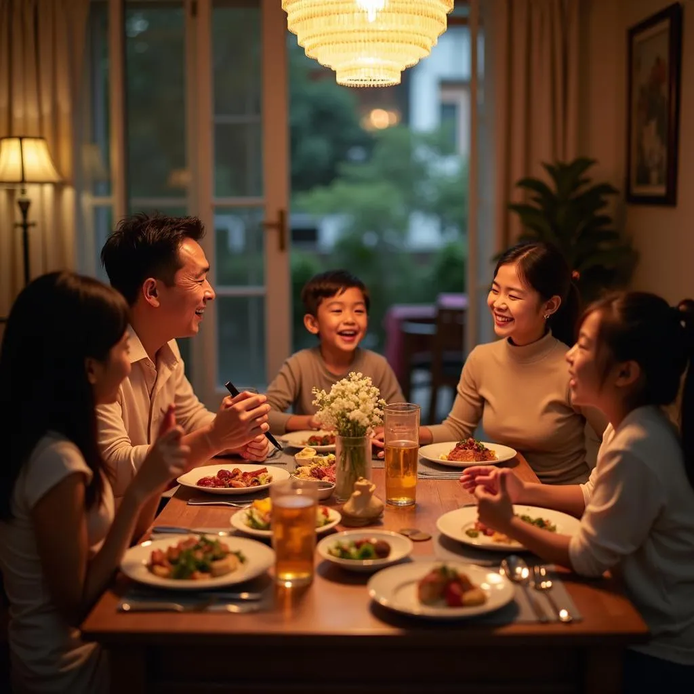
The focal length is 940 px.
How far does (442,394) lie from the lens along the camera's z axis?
7.28 m

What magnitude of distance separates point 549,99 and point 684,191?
110 cm

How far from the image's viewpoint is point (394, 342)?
6363 millimetres

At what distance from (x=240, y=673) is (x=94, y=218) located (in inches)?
151

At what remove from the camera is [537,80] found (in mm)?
4609

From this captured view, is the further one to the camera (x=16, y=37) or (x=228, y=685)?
(x=16, y=37)

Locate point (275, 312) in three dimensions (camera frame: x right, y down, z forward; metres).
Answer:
(-0.37, -0.18, 4.83)

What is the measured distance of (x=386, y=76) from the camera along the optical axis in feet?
7.55

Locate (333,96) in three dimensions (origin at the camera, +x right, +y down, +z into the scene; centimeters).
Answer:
(-16, -282, 1058)

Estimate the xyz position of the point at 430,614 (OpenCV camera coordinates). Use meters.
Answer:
(0.12, 0.39, 1.38)

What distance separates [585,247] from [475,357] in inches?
72.3

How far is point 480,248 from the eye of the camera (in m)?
4.88

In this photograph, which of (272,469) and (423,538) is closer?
(423,538)

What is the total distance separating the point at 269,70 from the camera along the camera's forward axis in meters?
4.66

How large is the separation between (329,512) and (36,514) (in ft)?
1.88

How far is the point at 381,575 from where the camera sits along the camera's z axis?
1.52 metres

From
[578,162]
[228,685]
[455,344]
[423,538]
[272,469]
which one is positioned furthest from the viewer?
[455,344]

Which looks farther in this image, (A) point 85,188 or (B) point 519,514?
(A) point 85,188

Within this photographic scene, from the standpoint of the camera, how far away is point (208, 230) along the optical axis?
188 inches

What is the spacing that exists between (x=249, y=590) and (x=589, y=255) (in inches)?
128

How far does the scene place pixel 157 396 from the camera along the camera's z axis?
2.44 m

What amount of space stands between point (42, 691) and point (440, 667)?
686 mm

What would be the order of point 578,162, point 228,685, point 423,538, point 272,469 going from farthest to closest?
point 578,162 → point 272,469 → point 423,538 → point 228,685
